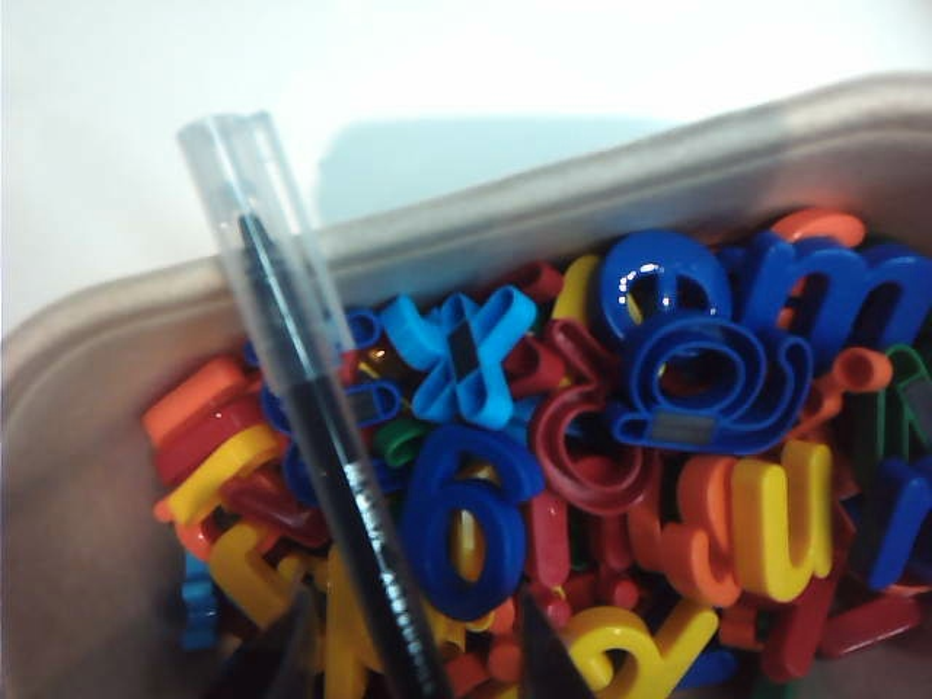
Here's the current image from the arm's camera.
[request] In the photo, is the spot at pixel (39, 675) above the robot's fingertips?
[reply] No
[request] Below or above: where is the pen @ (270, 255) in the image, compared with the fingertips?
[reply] Above
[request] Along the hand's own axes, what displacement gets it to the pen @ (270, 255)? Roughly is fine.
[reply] 2 centimeters to the left, 5 centimeters up and 2 centimeters forward
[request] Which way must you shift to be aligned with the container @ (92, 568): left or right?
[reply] Left
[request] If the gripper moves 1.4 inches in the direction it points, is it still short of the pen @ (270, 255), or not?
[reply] No
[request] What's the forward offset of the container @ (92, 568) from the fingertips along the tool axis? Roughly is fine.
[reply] ~2 centimeters
